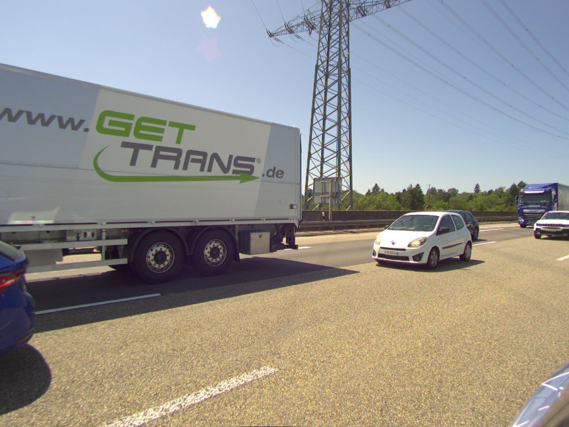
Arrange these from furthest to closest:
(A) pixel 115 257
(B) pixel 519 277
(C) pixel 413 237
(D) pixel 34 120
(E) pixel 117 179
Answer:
(C) pixel 413 237 > (B) pixel 519 277 > (A) pixel 115 257 > (E) pixel 117 179 > (D) pixel 34 120

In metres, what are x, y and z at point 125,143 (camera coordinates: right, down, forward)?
(-2.98, -1.26, 6.47)

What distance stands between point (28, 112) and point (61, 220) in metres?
1.72

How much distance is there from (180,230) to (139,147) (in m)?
2.10

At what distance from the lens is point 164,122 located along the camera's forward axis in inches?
276

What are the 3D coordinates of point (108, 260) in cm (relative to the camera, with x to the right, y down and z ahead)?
(-385, 98, 755)

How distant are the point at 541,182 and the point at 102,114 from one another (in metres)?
37.8

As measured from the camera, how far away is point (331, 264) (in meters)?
9.75

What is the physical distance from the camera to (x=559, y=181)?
3233 centimetres

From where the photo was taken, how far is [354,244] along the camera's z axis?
1529 centimetres

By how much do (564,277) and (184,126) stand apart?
8902 millimetres

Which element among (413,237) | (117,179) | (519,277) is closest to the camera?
(117,179)

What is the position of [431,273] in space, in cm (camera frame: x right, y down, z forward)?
(348, 137, 854)

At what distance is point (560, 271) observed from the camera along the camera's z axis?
353 inches

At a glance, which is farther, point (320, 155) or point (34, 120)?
point (320, 155)

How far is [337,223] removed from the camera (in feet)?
76.2

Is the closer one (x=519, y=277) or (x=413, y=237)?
(x=519, y=277)

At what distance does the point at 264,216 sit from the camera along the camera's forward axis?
8.78m

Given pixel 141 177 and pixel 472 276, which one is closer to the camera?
pixel 141 177

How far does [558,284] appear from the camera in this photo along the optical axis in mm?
7324

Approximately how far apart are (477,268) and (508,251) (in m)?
5.41

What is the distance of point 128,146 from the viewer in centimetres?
650

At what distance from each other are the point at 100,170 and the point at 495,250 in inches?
543
